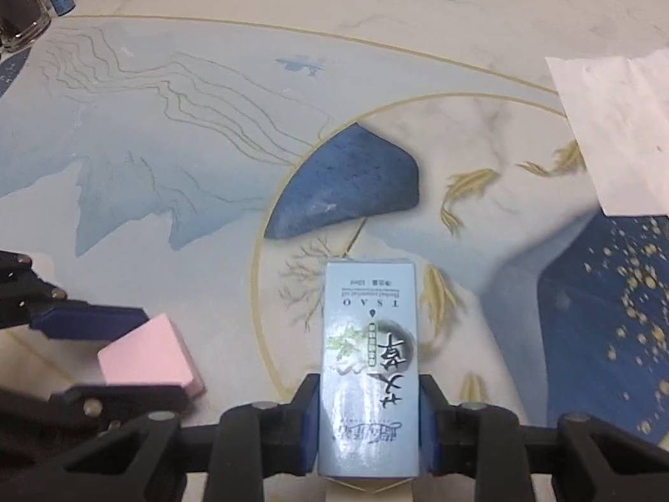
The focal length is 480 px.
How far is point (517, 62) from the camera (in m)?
0.308
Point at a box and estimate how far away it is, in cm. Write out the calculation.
Position in the image: (369, 303)
Edges: (321, 368), (418, 370)
Size in the image = √((418 - 321)² + (370 - 368)²) = 97 px
Real size ≈ 2.7 cm
Distance from the camera = focal length × real size / size in the image = 480 × 2.7 / 97 = 13.4 cm
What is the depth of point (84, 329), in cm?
18.7
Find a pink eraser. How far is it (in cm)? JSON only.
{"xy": [153, 355], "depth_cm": 19.9}
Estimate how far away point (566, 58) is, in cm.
31.2
